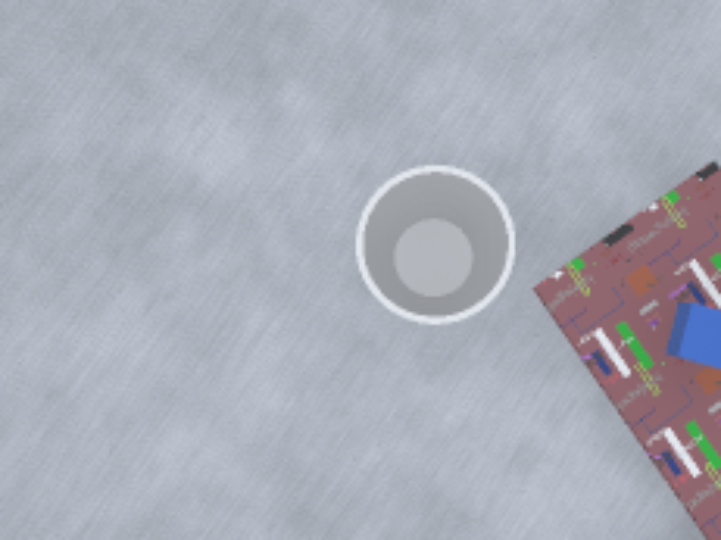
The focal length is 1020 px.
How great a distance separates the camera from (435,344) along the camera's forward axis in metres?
0.541

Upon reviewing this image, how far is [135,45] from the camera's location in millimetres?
558

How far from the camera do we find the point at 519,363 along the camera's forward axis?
538 mm

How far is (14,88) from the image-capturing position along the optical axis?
1.839 feet

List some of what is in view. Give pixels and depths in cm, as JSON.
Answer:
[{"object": "book", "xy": [700, 416], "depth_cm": 51.5}, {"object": "cup", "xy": [435, 245], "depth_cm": 53.9}, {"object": "cube", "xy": [703, 335], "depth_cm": 48.9}]

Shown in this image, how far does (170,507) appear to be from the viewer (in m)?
0.546

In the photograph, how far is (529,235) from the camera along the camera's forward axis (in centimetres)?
54.1

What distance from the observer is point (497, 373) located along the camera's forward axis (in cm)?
53.9
